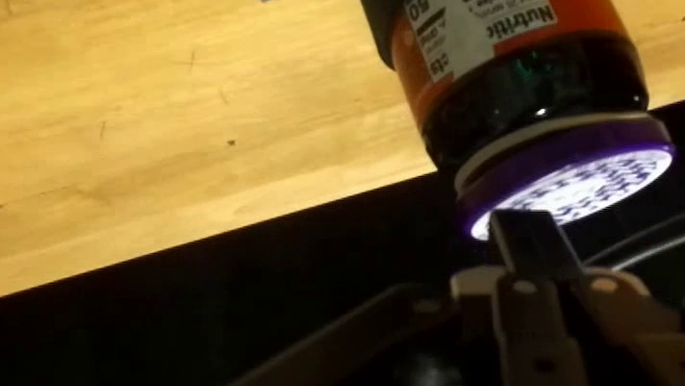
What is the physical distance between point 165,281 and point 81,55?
53.7cm

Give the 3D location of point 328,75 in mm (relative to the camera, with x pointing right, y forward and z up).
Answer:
(-7, 374, 63)

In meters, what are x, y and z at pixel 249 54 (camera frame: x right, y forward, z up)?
(-0.044, 0.341, 0.067)

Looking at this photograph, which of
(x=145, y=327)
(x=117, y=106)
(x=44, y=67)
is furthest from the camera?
(x=145, y=327)

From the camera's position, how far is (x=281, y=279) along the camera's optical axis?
78.8cm

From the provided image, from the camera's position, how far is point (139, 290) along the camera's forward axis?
81.6 centimetres

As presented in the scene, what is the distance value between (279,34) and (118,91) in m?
0.081

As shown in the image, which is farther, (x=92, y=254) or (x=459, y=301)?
(x=92, y=254)

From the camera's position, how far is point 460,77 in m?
0.195

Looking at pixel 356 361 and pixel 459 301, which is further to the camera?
pixel 459 301

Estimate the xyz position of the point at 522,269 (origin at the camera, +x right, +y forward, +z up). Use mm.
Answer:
(35, 135, -15)

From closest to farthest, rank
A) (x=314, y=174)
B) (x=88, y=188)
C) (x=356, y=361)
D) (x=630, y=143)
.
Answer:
(x=356, y=361) < (x=630, y=143) < (x=88, y=188) < (x=314, y=174)

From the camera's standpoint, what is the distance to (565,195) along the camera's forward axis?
19.7 centimetres

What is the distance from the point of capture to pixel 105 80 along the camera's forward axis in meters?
0.330

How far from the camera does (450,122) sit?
0.648 feet

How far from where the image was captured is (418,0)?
0.206m

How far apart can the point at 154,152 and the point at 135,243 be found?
122 mm

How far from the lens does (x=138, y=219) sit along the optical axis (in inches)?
18.55

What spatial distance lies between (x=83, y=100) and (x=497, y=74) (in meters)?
0.224

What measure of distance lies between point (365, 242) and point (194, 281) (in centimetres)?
19.5

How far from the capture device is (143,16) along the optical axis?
0.298 metres

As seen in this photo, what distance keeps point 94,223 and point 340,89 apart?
187 millimetres

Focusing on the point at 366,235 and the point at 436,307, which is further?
the point at 366,235
